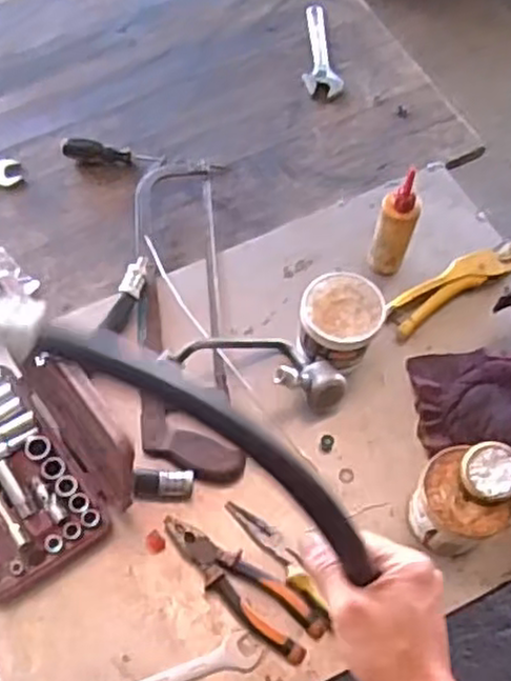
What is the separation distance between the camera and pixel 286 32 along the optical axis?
4.024ft

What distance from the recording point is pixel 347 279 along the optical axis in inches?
34.00

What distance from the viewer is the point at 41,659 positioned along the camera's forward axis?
71.0 centimetres

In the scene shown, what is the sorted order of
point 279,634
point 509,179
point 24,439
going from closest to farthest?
1. point 279,634
2. point 24,439
3. point 509,179

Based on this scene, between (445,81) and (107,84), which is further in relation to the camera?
(445,81)

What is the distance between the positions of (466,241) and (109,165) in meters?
0.498

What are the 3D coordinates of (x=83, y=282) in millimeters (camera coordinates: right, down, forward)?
(-224, -74, 985)

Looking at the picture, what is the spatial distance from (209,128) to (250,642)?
2.396 ft

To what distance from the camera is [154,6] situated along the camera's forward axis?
4.130 ft

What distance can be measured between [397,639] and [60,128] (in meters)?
0.897

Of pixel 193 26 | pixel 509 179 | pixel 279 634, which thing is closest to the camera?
pixel 279 634

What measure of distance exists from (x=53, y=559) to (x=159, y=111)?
27.30 inches

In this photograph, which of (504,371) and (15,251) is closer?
(504,371)

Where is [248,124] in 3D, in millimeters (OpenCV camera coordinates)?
(-11, -309, 1137)

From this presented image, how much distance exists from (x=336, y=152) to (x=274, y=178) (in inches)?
3.76

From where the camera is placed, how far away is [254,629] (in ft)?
2.403

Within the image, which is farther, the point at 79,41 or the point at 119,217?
the point at 79,41

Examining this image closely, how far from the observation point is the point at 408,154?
109.5 cm

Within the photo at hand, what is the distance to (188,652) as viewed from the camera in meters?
0.725

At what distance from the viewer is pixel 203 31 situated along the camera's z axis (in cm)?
123.5

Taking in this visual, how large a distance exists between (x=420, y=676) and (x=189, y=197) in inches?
29.43

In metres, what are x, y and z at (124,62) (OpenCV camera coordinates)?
(-0.201, -0.419, 1.191)

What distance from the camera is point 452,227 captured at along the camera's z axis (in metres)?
1.045
